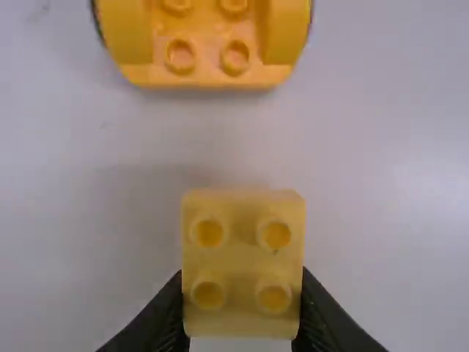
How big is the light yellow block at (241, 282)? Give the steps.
True size: about 4.0 cm
Endpoints: (240, 335), (244, 190)
Size in pixels = sqrt((244 - 240)^2 + (335 - 190)^2) = 145 px
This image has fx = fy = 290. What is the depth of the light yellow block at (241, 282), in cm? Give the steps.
Distance from the camera = focal length * true size / size in pixels = 290 * 4.0 / 145 = 8.0 cm
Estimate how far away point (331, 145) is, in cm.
11.4
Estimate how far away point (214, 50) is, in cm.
8.4
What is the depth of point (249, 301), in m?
0.076
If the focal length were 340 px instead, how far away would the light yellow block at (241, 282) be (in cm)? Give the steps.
Distance from the camera = focal length * true size / size in pixels = 340 * 4.0 / 145 = 9.4 cm
